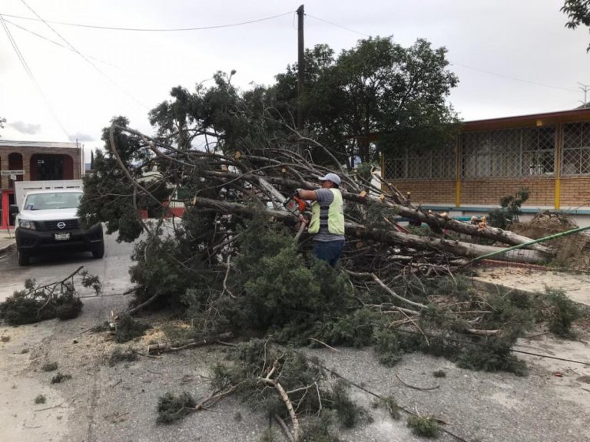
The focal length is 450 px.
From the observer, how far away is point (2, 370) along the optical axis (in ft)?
14.7

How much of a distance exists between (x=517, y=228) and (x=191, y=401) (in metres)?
7.67

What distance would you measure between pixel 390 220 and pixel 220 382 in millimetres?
3751

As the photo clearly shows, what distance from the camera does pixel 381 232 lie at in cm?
641

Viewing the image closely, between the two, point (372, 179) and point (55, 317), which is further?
point (372, 179)

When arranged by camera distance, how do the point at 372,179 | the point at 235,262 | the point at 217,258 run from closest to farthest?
the point at 235,262 < the point at 217,258 < the point at 372,179

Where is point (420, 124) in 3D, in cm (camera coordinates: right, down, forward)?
(332, -255, 1195)

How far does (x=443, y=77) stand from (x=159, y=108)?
857 centimetres

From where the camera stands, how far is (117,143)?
22.0 ft

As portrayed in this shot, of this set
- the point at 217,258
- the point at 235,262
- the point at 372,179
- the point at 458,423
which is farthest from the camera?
the point at 372,179

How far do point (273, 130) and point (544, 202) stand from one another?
8.04 metres

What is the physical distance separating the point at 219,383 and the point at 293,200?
3622mm

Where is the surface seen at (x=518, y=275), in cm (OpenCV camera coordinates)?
(358, 87, 725)

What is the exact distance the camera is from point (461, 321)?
458cm

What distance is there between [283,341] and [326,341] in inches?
18.1

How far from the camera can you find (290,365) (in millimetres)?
3688

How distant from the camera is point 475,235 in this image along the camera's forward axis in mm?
7039

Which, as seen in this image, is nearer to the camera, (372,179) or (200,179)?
(200,179)

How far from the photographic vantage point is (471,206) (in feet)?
43.6

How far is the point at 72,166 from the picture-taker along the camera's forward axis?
99.6 ft

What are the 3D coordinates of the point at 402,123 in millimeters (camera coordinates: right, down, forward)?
(2882, -2595, 12078)

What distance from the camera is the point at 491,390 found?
146 inches

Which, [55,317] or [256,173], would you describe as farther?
[256,173]
